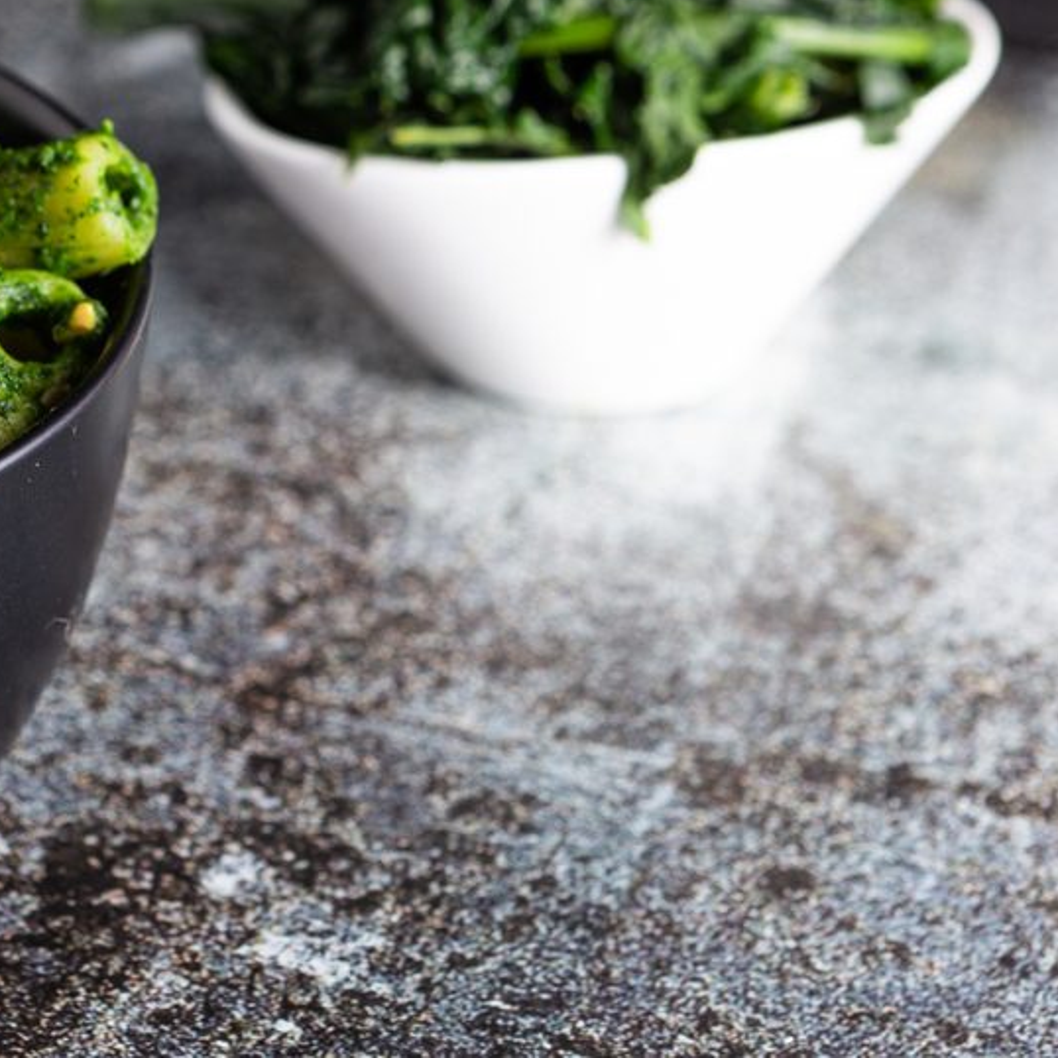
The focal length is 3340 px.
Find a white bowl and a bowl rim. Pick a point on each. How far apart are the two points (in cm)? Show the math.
White bowl: at (571, 254), depth ≈ 50.4 cm
Bowl rim: at (510, 168), depth ≈ 49.4 cm
Difference in the image plane ≈ 1.6 cm
Depth difference = 50.4 - 49.4 = 1.0 cm
Total distance = √(difference in the image plane² + depth difference²) = √(1.6² + 1.0²) = 1.9 cm
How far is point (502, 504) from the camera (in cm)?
50.4
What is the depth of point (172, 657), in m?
0.47
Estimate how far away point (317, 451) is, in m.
0.52
